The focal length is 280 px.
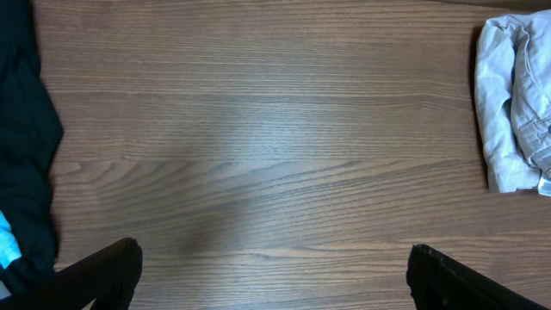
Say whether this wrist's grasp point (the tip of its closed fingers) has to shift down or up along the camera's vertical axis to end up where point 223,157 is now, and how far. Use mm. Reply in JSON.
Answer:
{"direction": "up", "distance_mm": 32}

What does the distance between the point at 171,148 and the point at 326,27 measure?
284 mm

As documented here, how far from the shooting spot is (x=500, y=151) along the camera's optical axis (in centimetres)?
42.3

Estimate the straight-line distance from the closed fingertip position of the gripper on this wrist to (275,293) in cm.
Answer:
32.9

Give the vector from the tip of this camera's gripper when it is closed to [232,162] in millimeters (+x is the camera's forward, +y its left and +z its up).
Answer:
(287, 59, 25)

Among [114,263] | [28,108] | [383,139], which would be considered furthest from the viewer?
[383,139]

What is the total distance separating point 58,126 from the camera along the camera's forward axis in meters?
0.343

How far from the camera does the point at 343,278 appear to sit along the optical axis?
402mm

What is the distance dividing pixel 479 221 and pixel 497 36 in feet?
0.951

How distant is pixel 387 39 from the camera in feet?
1.414

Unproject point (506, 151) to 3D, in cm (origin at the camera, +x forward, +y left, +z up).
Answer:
(42.3, -35.1, 0.7)

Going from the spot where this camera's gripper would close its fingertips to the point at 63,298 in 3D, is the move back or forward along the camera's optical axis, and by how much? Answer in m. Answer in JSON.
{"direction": "back", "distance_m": 0.033}

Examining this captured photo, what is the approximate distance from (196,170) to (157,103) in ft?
0.333

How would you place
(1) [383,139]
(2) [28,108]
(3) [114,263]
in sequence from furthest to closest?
(1) [383,139]
(2) [28,108]
(3) [114,263]

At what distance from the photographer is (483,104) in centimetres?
43.1

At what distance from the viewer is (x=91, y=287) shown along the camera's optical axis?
71 mm

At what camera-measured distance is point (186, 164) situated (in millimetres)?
372

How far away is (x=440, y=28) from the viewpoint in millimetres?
448

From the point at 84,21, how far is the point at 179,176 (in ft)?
0.766

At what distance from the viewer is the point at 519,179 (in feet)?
1.418

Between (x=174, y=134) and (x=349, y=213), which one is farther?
(x=349, y=213)

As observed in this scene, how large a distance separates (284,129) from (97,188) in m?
0.254

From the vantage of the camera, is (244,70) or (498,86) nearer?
(244,70)

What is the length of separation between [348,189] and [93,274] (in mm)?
371

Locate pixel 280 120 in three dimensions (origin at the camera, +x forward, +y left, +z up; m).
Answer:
(0.396, -0.005, 0.049)

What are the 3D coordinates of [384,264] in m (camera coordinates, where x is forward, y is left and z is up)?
(0.414, -0.160, -0.162)

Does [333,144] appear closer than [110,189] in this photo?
No
